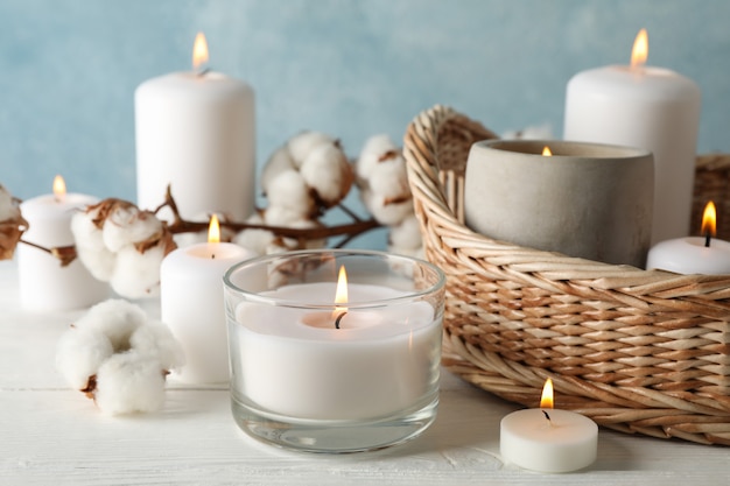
the white cylindrical candle at (334, 354) estimated length (inches) = 3.4
front-most of the white pillar candle at (643, 126), the cotton boll at (130, 384) = cotton boll
grip width for the white pillar candle at (643, 126) (inches) = 2.9
depth to the glass candle holder (inches) = 24.4
the glass candle holder span across (inches) = 3.4
